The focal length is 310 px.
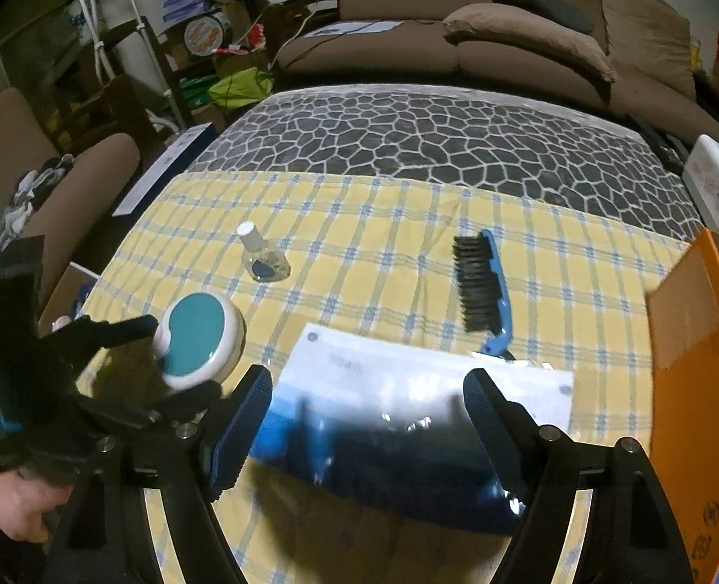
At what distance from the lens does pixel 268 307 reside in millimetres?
220

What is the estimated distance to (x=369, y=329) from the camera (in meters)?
0.199

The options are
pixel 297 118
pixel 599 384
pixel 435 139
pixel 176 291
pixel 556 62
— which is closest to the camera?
pixel 599 384

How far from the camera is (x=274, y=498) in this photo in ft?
0.472

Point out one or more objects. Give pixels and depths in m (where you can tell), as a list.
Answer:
- brown sofa (508, 64): 0.612 m
- grey pebble-pattern cover (425, 131): 0.328 m
- orange cardboard box (694, 380)

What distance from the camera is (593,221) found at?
0.221 m

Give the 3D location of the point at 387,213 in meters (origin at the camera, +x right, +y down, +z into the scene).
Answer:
(0.024, -0.066, 0.252)

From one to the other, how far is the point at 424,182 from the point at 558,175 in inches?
6.15

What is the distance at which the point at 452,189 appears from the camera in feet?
0.858

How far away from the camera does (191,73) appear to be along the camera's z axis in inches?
45.13

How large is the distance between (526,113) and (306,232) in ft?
1.200

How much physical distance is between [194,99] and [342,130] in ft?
4.505

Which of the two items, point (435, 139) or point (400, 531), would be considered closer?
point (400, 531)

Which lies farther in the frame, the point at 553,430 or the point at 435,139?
the point at 435,139

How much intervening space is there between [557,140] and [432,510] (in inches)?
16.45

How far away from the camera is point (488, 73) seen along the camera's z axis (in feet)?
2.176

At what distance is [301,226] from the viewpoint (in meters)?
0.261

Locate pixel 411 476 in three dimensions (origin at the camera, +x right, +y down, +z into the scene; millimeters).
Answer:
(26, 96, 137)
